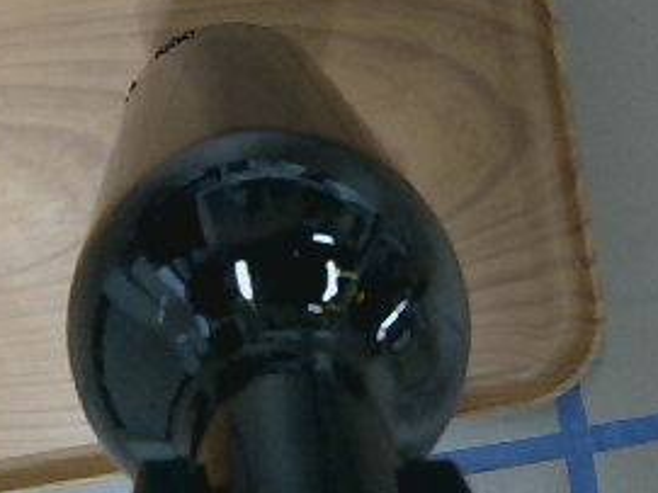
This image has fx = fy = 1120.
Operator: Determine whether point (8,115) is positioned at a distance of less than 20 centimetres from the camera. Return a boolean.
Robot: false
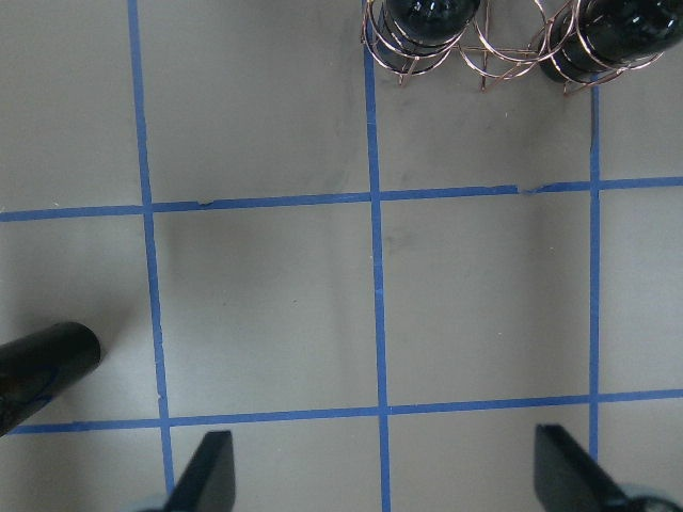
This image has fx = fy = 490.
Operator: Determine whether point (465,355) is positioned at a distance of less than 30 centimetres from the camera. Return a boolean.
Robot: false
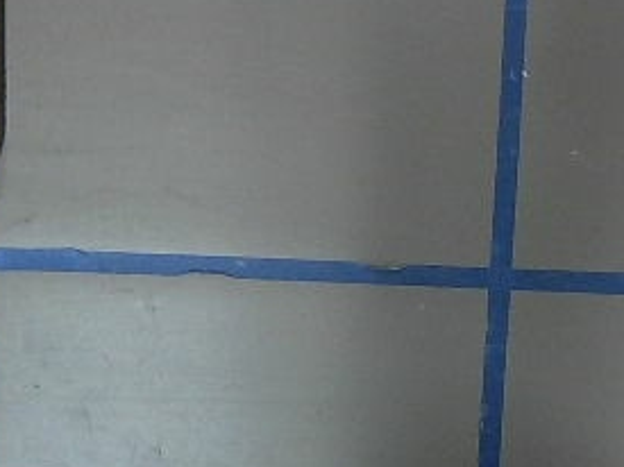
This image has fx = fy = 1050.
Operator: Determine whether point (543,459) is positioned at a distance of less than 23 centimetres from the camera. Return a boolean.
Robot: false
